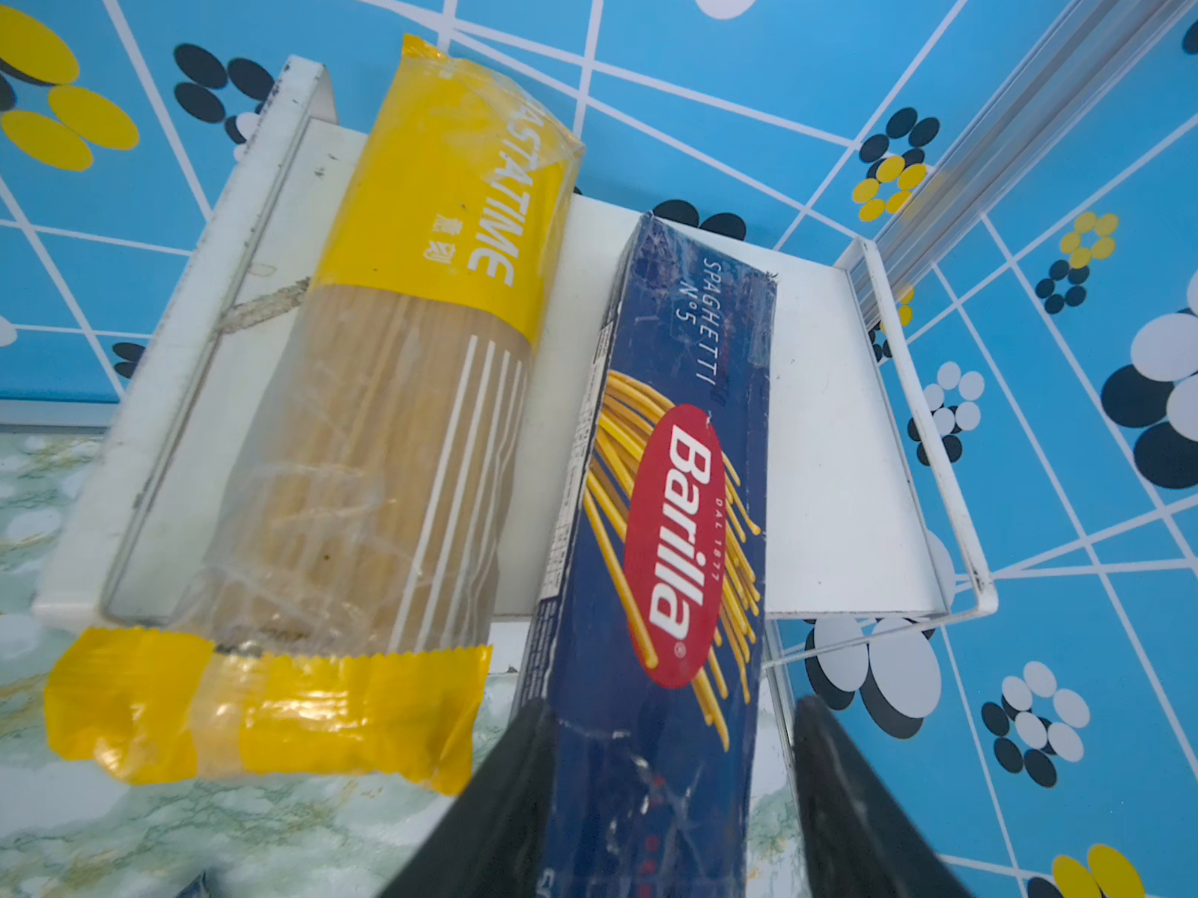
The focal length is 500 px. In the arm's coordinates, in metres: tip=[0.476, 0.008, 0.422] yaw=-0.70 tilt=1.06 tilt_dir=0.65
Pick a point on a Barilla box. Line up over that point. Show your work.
Barilla box: pixel (645, 637)
Going straight down, the gripper lands at: (610, 733)
Gap right in the picture ≈ 0.008 m
Gap up in the picture ≈ 0.021 m
Picture right, in the arm's axes = (cos(yaw), sin(yaw)) = (cos(-0.70), sin(-0.70)) = (0.765, -0.644)
Picture up, in the arm's axes = (-sin(yaw), cos(yaw)) = (0.644, 0.765)
Move = gap right · picture right + gap up · picture up = 0.008 · (0.765, -0.644) + 0.021 · (0.644, 0.765) = (0.020, 0.011) m
New position = tip + move = (0.476, 0.008) + (0.020, 0.011) = (0.496, 0.019) m
Distance to move = √(0.020² + 0.011²) = 0.023 m
Lined up to begin with (within 0.02 m)? 0.023 ≥ 0.02, so no
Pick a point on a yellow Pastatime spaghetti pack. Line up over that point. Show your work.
Yellow Pastatime spaghetti pack: pixel (320, 668)
Going straight down, the gripper lands at: (610, 733)
Gap right in the picture ≈ -0.066 m
Gap up in the picture ≈ 0.010 m
Picture right, in the arm's axes = (cos(yaw), sin(yaw)) = (cos(-0.70), sin(-0.70)) = (0.765, -0.644)
Picture up, in the arm's axes = (-sin(yaw), cos(yaw)) = (0.644, 0.765)
Move = gap right · picture right + gap up · picture up = -0.066 · (0.765, -0.644) + 0.010 · (0.644, 0.765) = (-0.044, 0.050) m
New position = tip + move = (0.476, 0.008) + (-0.044, 0.050) = (0.432, 0.058) m
Distance to move = √((-0.044)² + 0.050²) = 0.067 m
Lined up to begin with (within 0.02 m)? 0.067 ≥ 0.02, so no
